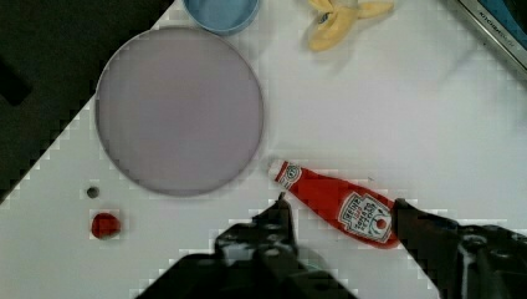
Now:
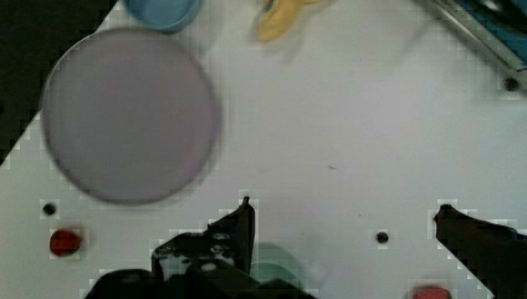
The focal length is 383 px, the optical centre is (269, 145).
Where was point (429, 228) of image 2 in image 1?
hidden
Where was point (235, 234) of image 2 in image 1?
on the gripper
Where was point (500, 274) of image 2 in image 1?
on the gripper
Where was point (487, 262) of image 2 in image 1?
on the gripper
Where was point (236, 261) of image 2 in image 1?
on the gripper
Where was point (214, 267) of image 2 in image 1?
on the gripper
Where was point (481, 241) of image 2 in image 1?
on the gripper
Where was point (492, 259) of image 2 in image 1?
on the gripper
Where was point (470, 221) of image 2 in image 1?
on the gripper
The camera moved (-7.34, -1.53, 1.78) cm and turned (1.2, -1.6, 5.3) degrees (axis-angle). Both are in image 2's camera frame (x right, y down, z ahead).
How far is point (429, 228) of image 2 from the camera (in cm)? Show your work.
Same point in image 1: hidden, so can't triangulate
Depth ≈ 54.8 cm
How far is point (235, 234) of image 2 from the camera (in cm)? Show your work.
Same point in image 1: it moves with the camera, so can't triangulate
Depth ≈ 12.4 cm
